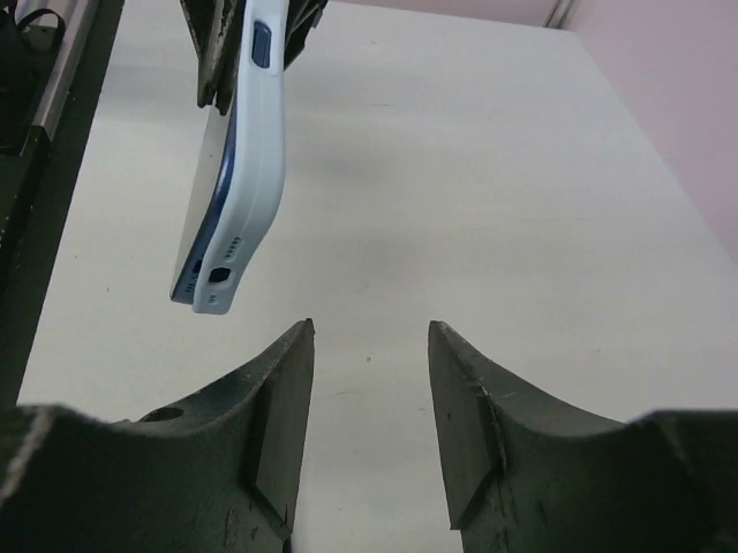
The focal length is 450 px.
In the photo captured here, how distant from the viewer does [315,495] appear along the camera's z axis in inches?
11.87

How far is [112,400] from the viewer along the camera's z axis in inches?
12.19

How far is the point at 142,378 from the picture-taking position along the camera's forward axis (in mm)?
322

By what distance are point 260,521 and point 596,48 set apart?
0.86 metres

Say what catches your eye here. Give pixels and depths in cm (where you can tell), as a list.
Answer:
- phone (197, 224)
- case (248, 150): 10.8 cm

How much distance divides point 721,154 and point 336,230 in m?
0.48

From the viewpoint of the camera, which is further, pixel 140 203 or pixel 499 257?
pixel 499 257

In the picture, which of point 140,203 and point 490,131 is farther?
point 490,131

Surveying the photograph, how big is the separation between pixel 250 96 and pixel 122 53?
0.52 meters

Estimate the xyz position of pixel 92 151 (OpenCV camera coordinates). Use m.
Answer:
(-0.269, -0.123, 0.427)

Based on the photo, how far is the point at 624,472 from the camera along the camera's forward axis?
39 millimetres

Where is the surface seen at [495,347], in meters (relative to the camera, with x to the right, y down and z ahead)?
(0.106, 0.059, 0.393)

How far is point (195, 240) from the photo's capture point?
0.404 ft

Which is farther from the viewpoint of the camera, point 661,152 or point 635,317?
point 661,152

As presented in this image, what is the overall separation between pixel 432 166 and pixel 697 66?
385mm

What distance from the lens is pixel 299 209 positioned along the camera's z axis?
436 mm

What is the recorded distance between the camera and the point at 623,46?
0.68 metres

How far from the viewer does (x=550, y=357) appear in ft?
1.31
